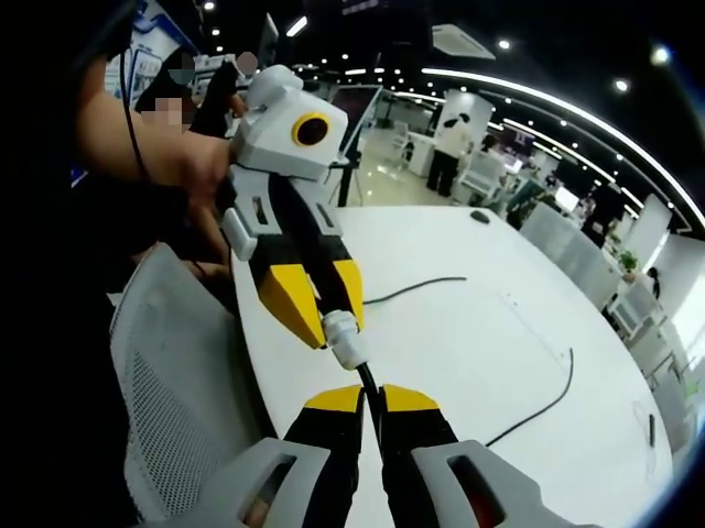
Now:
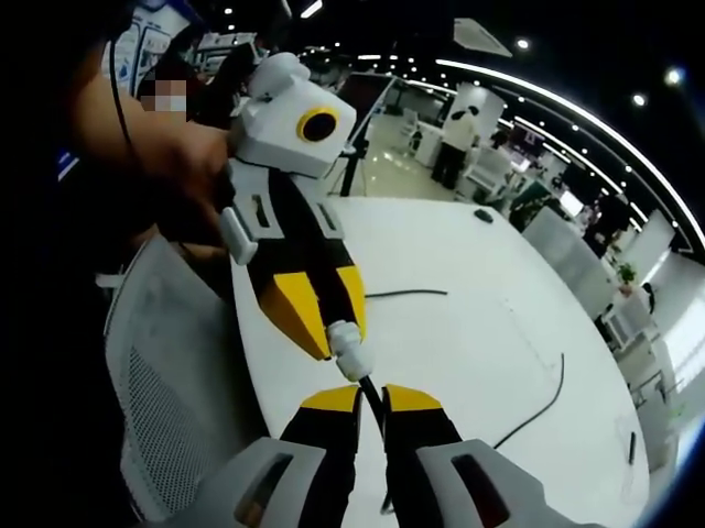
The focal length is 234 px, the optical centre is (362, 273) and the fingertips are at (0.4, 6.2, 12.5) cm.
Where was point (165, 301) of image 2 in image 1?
[171, 304]
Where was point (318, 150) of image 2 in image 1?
[314, 153]
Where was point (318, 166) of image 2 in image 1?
[315, 169]
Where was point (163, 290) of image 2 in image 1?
[168, 294]
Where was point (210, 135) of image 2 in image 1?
[213, 144]
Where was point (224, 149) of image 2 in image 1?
[226, 156]
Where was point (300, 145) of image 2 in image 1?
[296, 150]
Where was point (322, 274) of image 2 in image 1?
[318, 266]
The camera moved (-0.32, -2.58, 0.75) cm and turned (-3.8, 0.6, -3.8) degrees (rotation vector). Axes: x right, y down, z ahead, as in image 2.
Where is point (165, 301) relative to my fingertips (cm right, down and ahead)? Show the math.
In image 1: (171, 304)
Lens distortion: too large to triangulate
Depth: about 20.6 cm
Right of the camera: about -23.8 cm
Down from the camera: about 3.4 cm
Offset = (right, down, depth) - fingertips = (-23.8, 3.4, 20.6) - (0.4, 6.2, 12.5) = (-24.2, -2.8, 8.1) cm
Between the fingers? no
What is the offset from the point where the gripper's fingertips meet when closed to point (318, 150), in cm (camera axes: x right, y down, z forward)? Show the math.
In image 1: (314, 153)
Lens distortion: too large to triangulate
Depth: about 14.8 cm
Right of the camera: about -3.1 cm
Down from the camera: about -8.8 cm
Offset = (right, down, depth) - fingertips = (-3.1, -8.8, 14.8) - (0.4, 6.2, 12.5) = (-3.5, -15.0, 2.3) cm
Between the fingers? no
